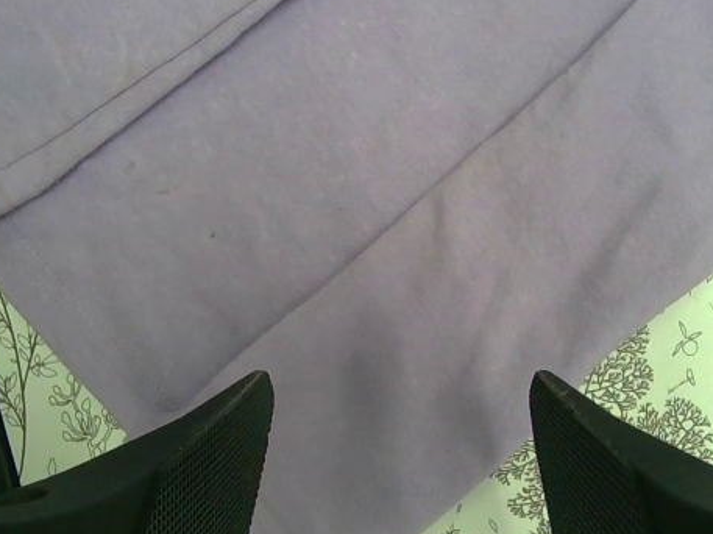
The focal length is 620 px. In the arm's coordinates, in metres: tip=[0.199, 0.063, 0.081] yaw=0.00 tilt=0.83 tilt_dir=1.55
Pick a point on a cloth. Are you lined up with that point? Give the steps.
Cloth: pixel (482, 150)
Going straight down, the gripper lands at: (396, 351)
Error right in the picture: about 0.030 m
Error up in the picture: about 0.072 m
Picture right, in the arm's axes = (cos(yaw), sin(yaw)) = (cos(0.00), sin(0.00)) = (1.000, 0.000)
Picture up, in the arm's axes = (-sin(yaw), cos(yaw)) = (0.000, 1.000)
Move = error right * picture right + error up * picture up = 0.030 * (1.000, 0.000) + 0.072 * (0.000, 1.000) = (0.030, 0.072) m
New position = tip + move = (0.199, 0.063) + (0.030, 0.072) = (0.229, 0.135) m
Length of the move = sqrt(0.030^2 + 0.072^2) = 0.078 m
Lined up (within 0.02 m)? 0.078 >= 0.02, so no
